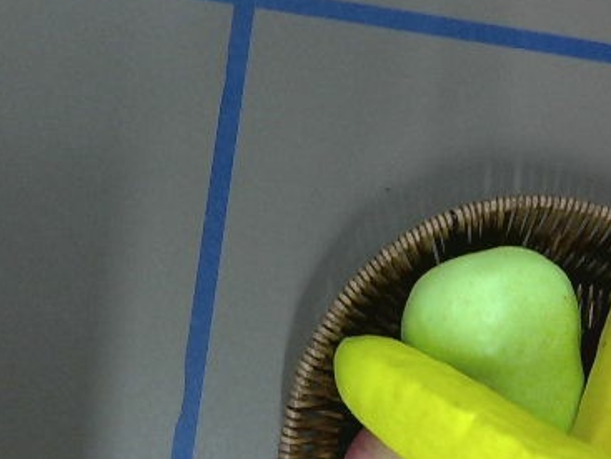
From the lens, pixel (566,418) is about 12 in away.
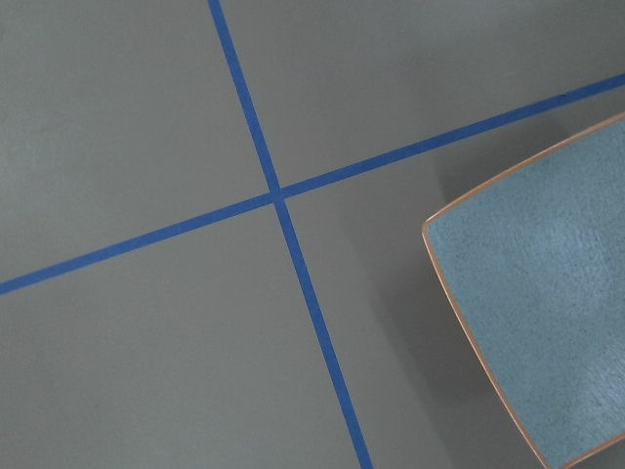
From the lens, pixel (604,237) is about 14 in away.
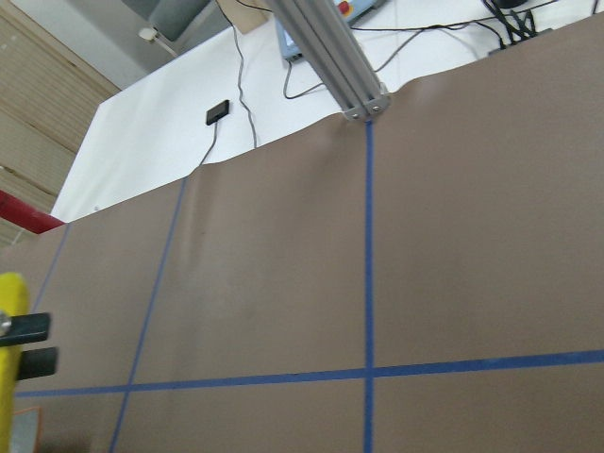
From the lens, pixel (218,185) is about 31 in away.
